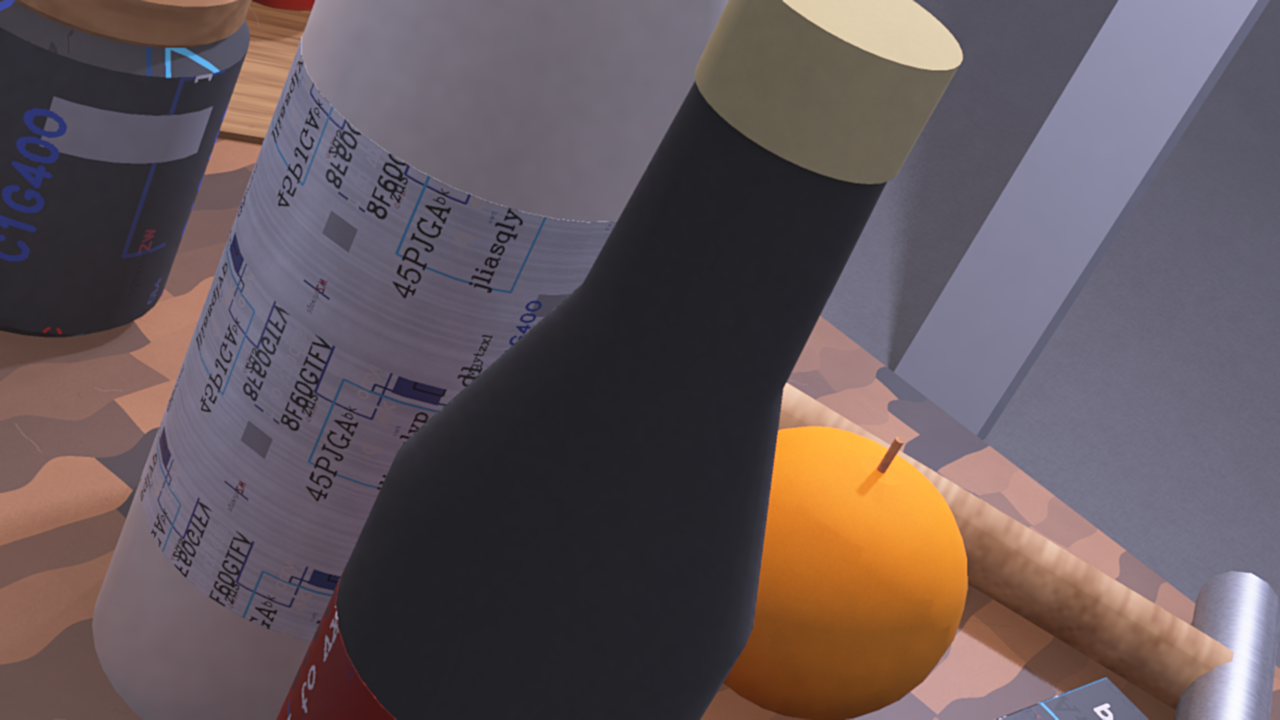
- Would you say the spot at pixel [75, 255] or the spot at pixel [291, 570] is farther from the camera?
1. the spot at pixel [75, 255]
2. the spot at pixel [291, 570]
- 1
- Would you say the spot at pixel [701, 665] or the spot at pixel [189, 648] is farther from the camera?
1. the spot at pixel [701, 665]
2. the spot at pixel [189, 648]
- 2
- Would you say the spot at pixel [1131, 26] or the spot at pixel [238, 646] is farther from the camera?
1. the spot at pixel [238, 646]
2. the spot at pixel [1131, 26]
- 2
